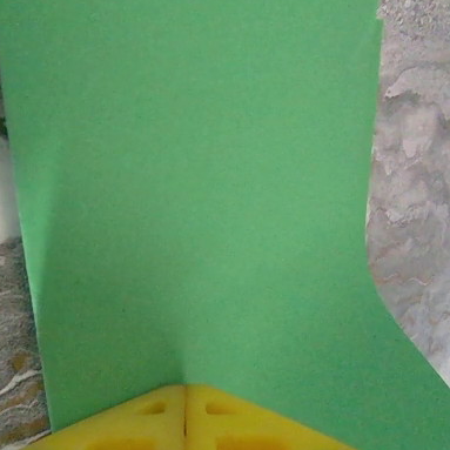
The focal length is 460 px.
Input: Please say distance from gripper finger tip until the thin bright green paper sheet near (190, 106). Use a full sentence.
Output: From the fingertips, the distance to the thin bright green paper sheet near (190, 106) comes to 0.059 metres.
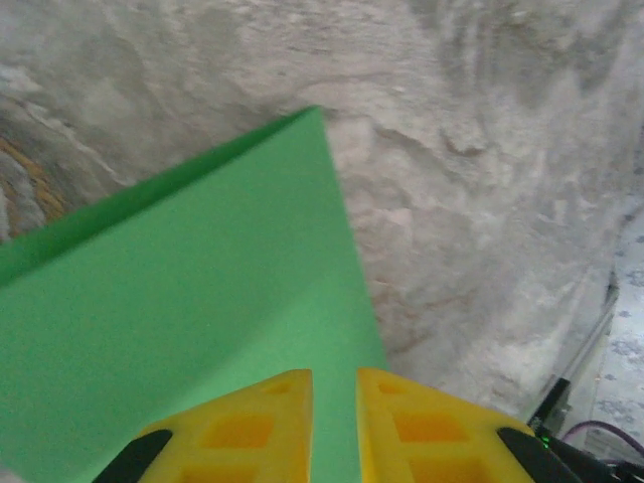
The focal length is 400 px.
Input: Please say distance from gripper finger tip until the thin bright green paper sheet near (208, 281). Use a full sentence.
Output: From the fingertips, the distance to the thin bright green paper sheet near (208, 281) comes to 0.040 metres.
